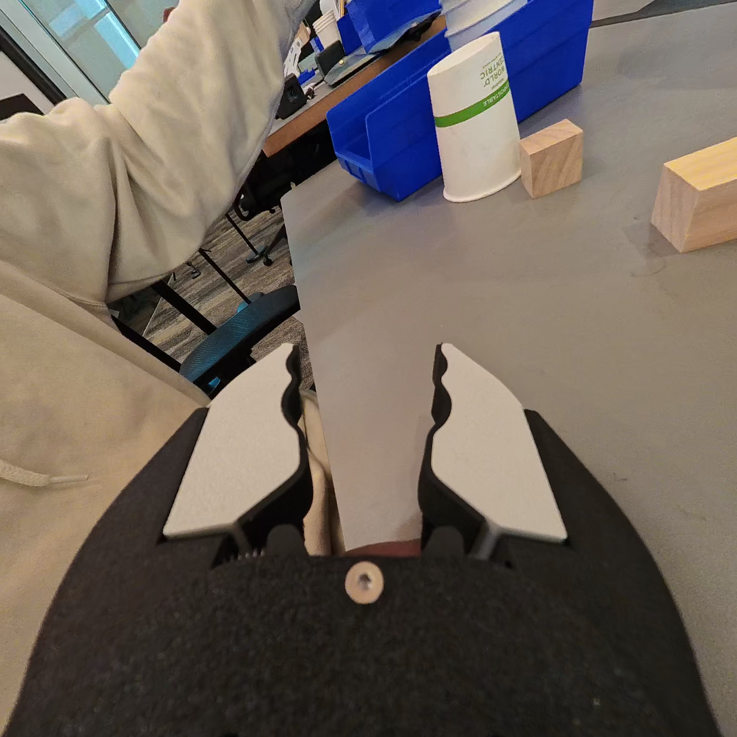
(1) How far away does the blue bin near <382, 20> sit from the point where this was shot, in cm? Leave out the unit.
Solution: 73.2
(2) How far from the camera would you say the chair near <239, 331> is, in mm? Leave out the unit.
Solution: 465
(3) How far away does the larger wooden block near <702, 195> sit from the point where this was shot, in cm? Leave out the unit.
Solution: 16.1
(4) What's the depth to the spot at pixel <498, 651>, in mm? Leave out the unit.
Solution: 42
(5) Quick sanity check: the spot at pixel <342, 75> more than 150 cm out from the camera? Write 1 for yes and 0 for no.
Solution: 0
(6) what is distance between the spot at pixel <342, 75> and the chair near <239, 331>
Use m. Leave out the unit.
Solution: 0.626
